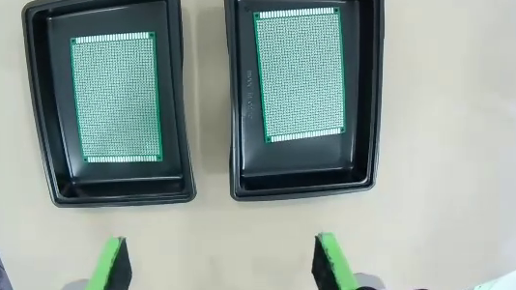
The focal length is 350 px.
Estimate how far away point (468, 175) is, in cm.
35.0
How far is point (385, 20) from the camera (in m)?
0.270
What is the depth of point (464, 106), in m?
0.324
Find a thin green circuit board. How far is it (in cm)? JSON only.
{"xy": [300, 43], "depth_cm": 30.1}
